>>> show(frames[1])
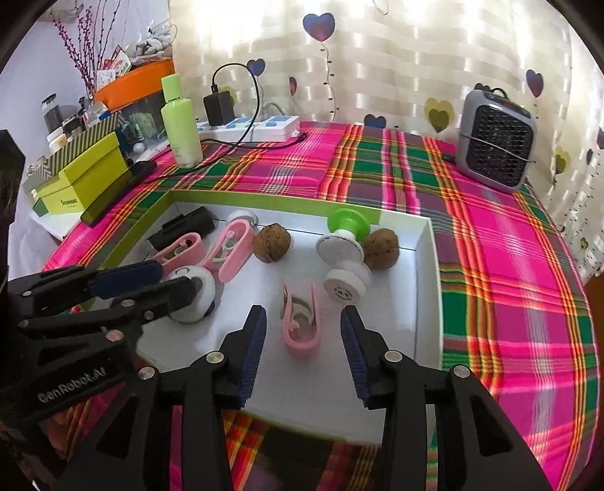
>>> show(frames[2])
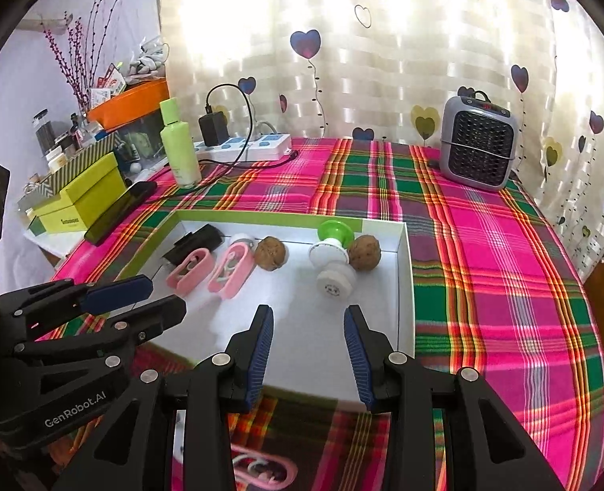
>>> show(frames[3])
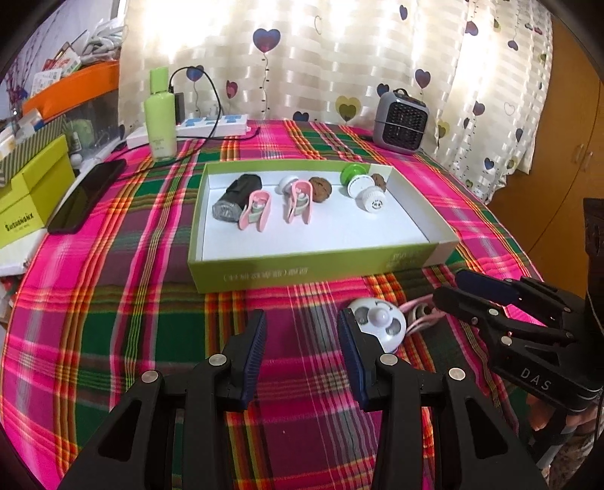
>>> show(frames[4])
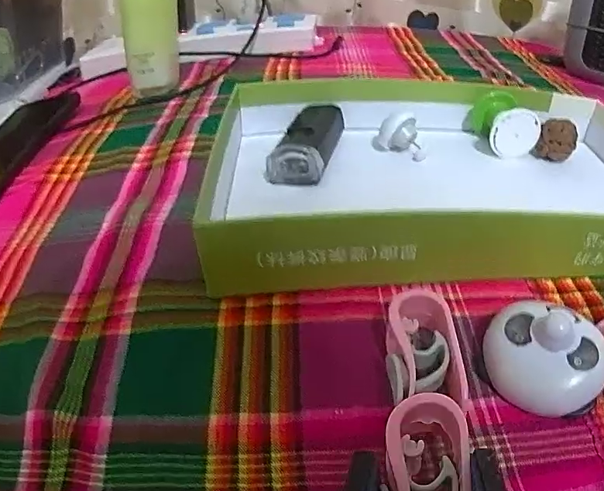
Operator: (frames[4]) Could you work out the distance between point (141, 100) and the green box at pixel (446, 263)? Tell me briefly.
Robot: approx 30.9 cm
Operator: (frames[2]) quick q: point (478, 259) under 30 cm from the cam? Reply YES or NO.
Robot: YES
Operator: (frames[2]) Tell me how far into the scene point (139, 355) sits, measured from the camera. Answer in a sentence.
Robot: That's 15.8 cm.
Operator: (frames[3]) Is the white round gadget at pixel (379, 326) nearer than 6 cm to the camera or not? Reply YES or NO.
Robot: NO
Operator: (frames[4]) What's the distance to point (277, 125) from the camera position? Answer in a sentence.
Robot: It's about 29.1 cm away.
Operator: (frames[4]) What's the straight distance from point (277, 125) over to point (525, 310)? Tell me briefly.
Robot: Somewhere around 19.5 cm.
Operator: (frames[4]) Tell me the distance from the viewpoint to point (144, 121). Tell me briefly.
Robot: Roughly 33.9 cm.
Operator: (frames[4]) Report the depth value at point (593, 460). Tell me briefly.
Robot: Roughly 11.9 cm.
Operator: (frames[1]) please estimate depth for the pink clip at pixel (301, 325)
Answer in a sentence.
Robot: Its depth is about 13.4 cm.
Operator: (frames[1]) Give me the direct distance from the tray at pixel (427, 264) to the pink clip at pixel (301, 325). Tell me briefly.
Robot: Around 9.2 cm, point to point.
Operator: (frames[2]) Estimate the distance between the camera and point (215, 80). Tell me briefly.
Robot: 47.1 cm, roughly.
